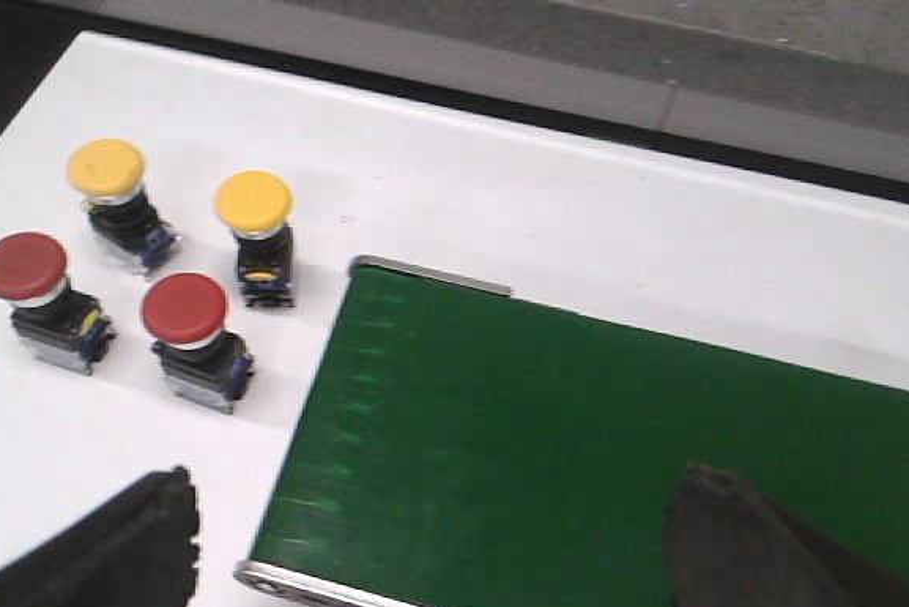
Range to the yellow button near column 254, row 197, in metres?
~0.383 metres
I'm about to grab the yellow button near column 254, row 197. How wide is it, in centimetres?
~3.7 centimetres
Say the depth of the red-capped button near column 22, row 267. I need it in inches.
~13.9 inches
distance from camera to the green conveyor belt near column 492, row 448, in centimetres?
~32.8 centimetres
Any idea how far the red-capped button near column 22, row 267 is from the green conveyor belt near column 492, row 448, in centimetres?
~22.7 centimetres
